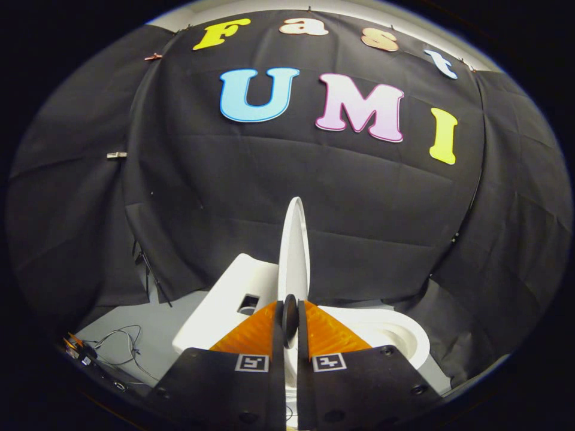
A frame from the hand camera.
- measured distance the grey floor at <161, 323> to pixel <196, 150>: 1.126 m.
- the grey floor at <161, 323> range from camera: 0.770 m.
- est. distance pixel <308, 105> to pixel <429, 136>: 0.576 m.
